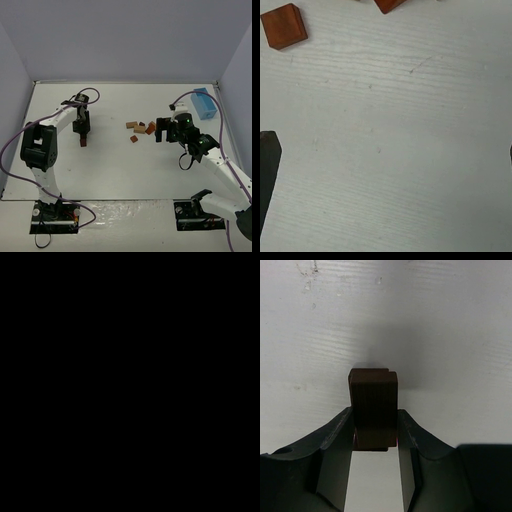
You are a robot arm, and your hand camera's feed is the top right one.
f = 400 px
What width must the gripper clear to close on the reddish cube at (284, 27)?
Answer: Approximately 3.3 cm.
